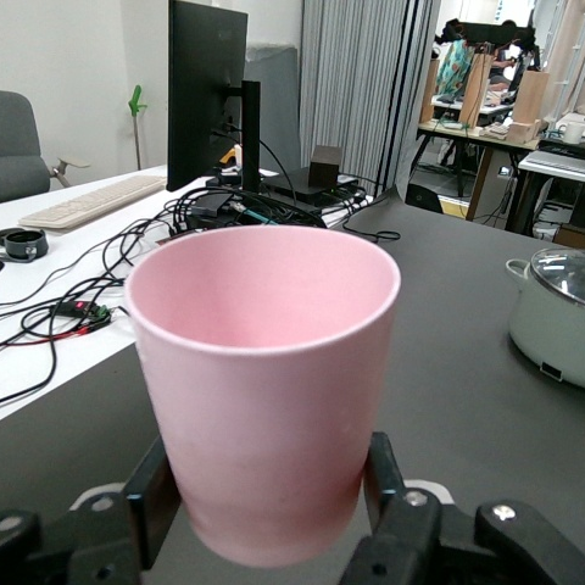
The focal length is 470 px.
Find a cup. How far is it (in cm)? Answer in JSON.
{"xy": [265, 378], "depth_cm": 9.3}
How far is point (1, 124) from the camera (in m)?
1.824
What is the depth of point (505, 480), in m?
0.539
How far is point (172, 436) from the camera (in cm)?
11.2
